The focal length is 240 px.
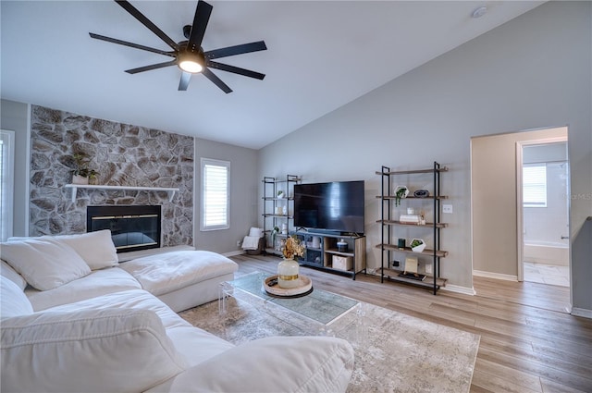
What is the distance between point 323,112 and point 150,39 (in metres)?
3.01

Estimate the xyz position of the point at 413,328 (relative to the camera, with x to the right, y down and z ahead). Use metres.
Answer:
(1.19, 1.33, 2.45)

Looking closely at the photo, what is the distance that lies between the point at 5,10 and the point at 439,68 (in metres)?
4.91

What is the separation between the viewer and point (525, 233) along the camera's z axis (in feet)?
16.3

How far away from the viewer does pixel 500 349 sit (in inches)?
83.9

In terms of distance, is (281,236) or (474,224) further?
(281,236)

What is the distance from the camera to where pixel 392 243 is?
3.99m

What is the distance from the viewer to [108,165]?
4.04 m

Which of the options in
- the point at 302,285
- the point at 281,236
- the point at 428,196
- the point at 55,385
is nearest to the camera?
the point at 55,385

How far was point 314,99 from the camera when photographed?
4.23m

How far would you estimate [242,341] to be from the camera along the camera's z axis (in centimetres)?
222

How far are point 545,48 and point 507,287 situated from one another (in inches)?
126

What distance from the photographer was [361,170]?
4352 millimetres

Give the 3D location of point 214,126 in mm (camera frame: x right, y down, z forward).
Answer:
(-1582, -1359, 4688)

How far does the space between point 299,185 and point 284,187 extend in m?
0.76

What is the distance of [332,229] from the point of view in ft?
14.4

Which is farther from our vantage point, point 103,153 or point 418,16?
point 103,153

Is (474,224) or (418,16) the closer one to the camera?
(418,16)

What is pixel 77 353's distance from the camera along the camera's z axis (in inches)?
23.3

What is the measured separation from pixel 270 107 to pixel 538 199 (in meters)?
5.62

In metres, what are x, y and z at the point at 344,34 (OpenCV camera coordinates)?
(0.58, -1.93, 2.89)

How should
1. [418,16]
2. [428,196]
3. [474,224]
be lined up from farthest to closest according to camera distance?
[474,224] > [428,196] > [418,16]

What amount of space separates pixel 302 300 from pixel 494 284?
3.41m
